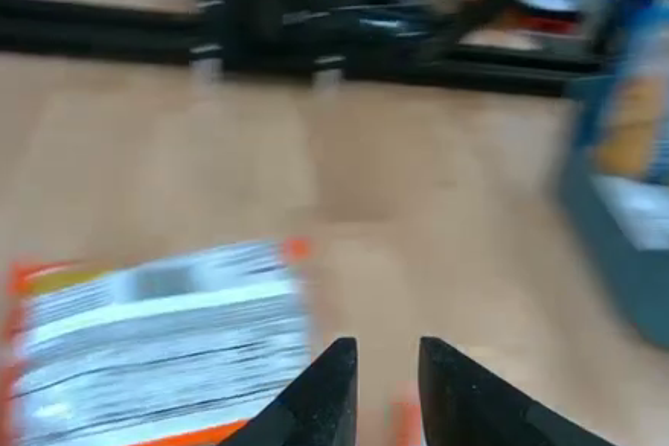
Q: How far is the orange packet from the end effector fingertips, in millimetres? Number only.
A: 124
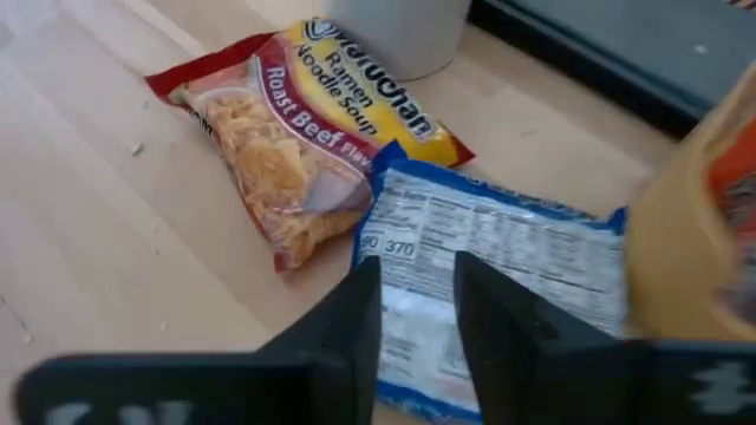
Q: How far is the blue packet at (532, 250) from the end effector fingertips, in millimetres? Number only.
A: 79
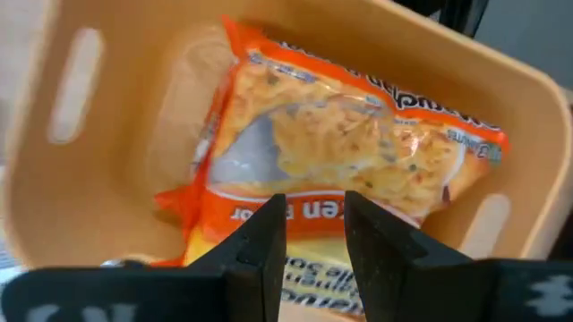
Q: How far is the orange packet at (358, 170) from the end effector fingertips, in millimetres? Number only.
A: 30
